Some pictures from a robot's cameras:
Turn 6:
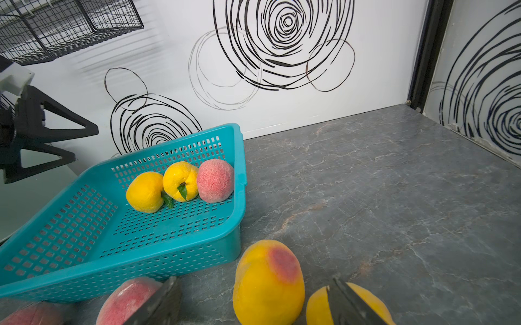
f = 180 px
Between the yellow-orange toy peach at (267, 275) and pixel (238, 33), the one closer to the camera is the yellow-orange toy peach at (267, 275).
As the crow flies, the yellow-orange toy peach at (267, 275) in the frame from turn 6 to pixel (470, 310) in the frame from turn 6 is 19.1 centimetres.
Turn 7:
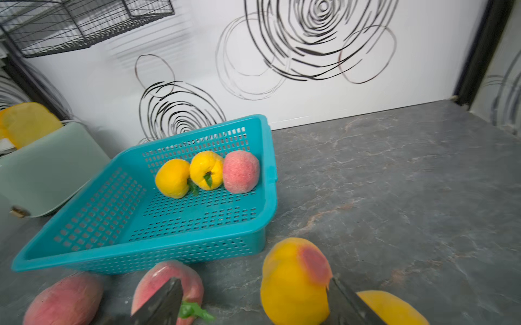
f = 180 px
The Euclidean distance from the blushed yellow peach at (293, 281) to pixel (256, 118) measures 28.1 centimetres.
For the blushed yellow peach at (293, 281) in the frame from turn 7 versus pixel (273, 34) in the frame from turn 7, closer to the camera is the blushed yellow peach at (293, 281) in the frame from turn 7.
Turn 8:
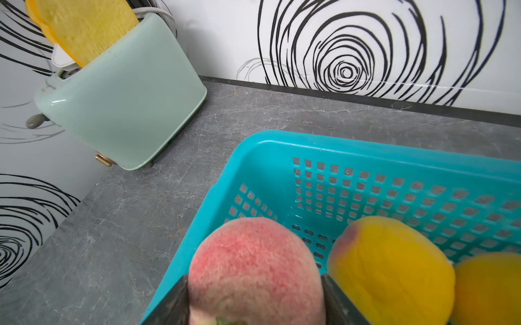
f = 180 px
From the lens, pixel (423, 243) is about 12.0 centimetres away.
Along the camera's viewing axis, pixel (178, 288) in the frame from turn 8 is 7.8 centimetres out.
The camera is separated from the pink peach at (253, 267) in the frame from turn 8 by 7.6 centimetres.
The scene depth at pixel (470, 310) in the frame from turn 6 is 16.9 centimetres.
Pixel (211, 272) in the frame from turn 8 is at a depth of 7.9 centimetres.
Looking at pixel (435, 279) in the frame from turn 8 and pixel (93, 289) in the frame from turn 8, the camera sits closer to pixel (435, 279) in the frame from turn 8.
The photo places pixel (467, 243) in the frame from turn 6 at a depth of 20.8 centimetres.
